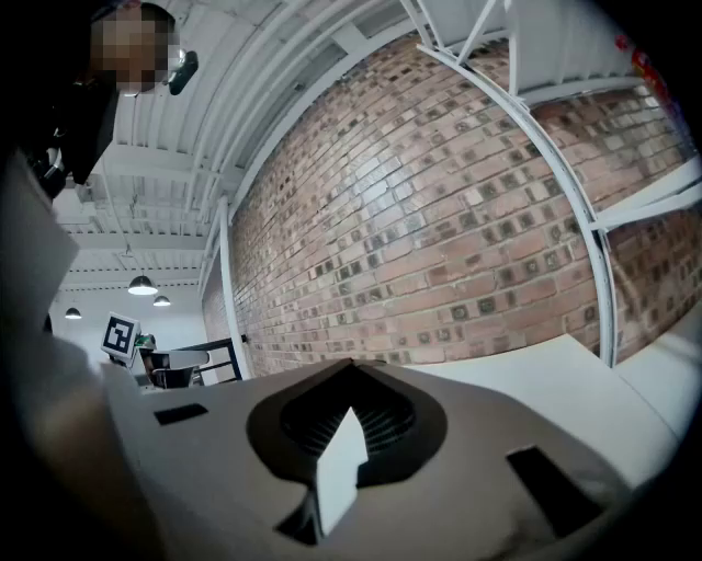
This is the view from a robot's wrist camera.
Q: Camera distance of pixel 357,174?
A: 24.8 inches
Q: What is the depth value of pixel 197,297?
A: 139.5 inches
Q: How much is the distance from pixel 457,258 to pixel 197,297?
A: 216.8 inches
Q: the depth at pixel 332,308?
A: 28.8 inches
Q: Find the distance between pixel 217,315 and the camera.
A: 94.3 inches
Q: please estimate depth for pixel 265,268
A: 44.5 inches
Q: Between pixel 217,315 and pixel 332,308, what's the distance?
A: 112.3 inches
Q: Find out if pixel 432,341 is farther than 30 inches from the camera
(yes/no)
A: no
